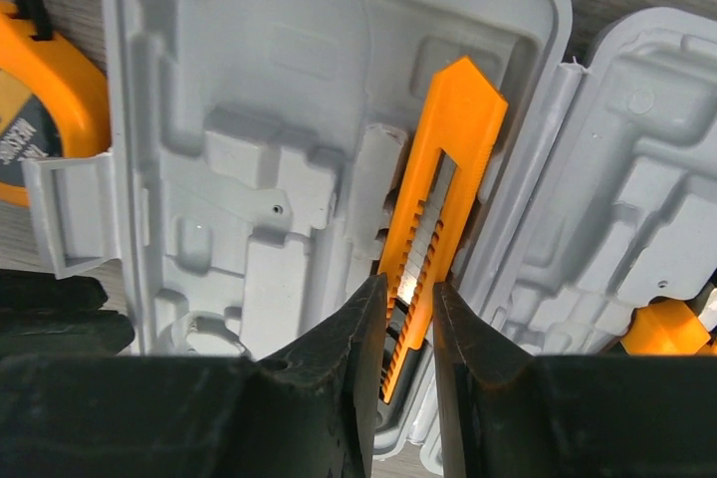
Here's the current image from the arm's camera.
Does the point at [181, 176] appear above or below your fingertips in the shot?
Above
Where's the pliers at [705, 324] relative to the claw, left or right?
Right
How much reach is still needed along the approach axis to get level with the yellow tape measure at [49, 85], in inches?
Roughly 1.5 in
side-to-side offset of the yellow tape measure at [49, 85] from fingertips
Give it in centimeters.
Left 10.9 cm
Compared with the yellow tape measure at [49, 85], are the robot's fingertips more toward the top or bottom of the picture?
Bottom
